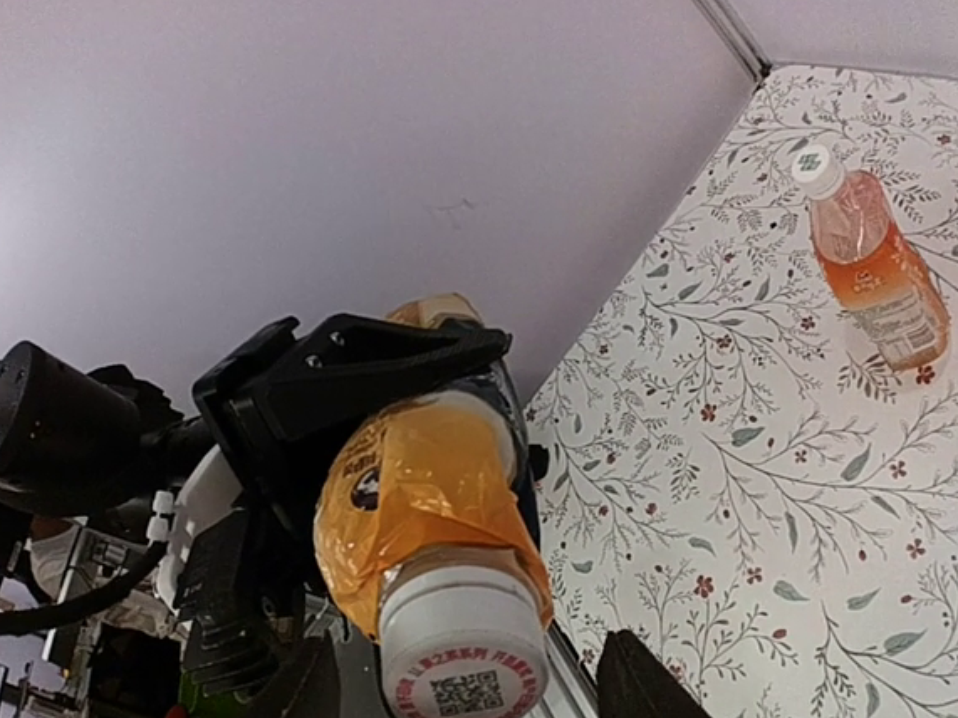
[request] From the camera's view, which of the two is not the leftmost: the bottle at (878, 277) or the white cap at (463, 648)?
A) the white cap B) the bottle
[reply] B) the bottle
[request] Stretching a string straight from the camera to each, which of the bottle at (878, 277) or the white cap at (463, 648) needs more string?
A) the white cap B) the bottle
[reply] B) the bottle
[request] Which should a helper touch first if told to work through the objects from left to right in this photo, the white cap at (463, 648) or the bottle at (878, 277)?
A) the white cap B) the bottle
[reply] A) the white cap
